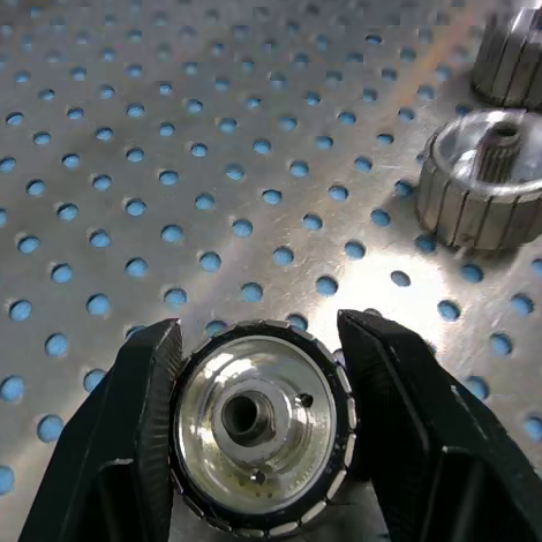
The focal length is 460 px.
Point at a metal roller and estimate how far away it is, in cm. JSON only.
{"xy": [498, 167], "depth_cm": 12.7}
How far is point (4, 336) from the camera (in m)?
0.131
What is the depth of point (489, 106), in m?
0.171
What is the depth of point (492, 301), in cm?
12.9
